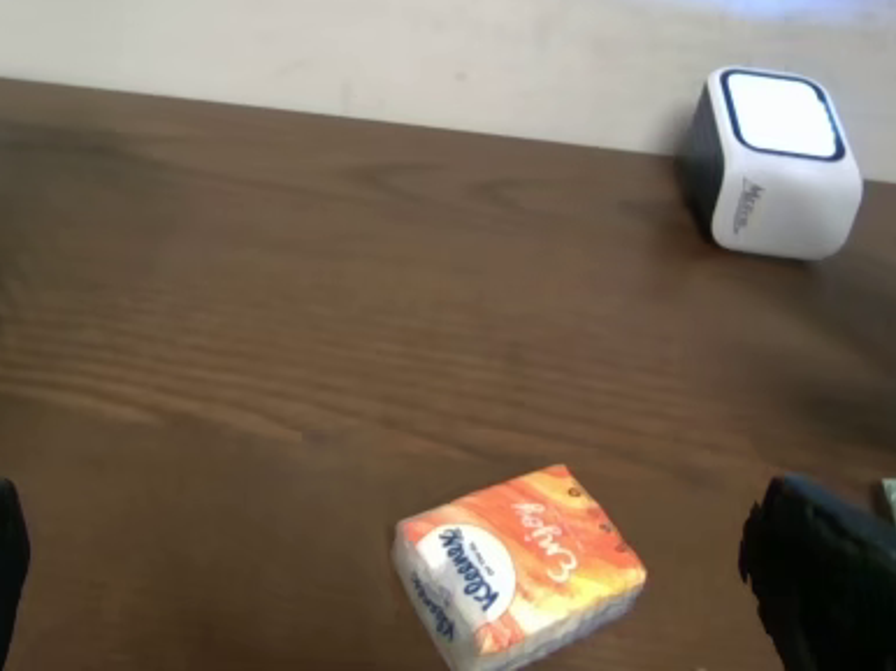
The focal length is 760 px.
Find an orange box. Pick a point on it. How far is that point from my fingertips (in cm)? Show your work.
Where the fingertips would meet: pixel (373, 521), depth ~ 9.5 cm
Orange box: pixel (521, 563), depth ~ 24.1 cm
Forward = object depth - fingertip depth = 24.1 - 9.5 = 14.6 cm
Right of the fingertips ~ 4.6 cm
Down from the fingertips ~ 6.5 cm
Straight-line distance = sqrt(forward**2 + right**2 + down**2) = sqrt(14.6**2 + 4.6**2 + 6.5**2) = 16.6 cm
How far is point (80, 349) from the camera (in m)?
0.346
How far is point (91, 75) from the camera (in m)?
0.611
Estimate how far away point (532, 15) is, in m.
0.559
